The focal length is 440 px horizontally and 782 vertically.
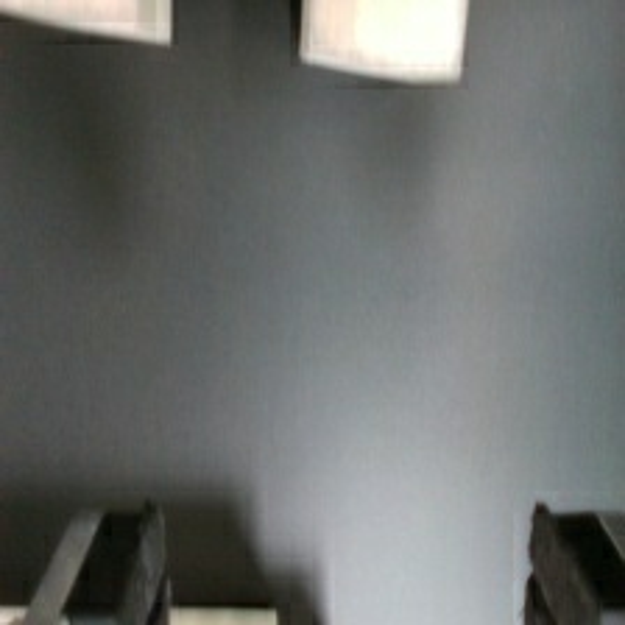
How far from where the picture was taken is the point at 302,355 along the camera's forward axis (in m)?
0.127

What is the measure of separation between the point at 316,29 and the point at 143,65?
0.050 meters

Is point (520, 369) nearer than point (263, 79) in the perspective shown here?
No

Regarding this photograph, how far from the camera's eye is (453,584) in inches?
5.67

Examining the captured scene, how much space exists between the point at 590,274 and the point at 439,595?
73 mm

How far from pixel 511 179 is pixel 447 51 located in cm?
5.0

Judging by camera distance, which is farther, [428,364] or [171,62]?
[428,364]

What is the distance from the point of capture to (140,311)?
4.72 inches

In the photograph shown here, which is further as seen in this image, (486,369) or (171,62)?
(486,369)

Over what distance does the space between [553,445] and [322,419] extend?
74 millimetres

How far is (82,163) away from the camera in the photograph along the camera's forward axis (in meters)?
0.113

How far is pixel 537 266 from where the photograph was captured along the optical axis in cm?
13.1

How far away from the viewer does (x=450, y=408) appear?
0.442ft

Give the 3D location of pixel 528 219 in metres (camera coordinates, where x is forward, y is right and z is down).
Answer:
(0.128, 0.061, -0.014)

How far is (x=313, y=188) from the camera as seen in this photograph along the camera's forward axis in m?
0.120

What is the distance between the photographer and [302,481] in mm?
133

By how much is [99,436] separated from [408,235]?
0.093m

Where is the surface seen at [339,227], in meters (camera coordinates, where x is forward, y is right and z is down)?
(0.123, 0.006, -0.013)

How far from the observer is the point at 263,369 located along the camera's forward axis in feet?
0.415

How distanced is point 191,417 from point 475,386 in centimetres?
8.5

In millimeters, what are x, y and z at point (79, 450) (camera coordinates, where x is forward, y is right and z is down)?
(124, -66, 22)
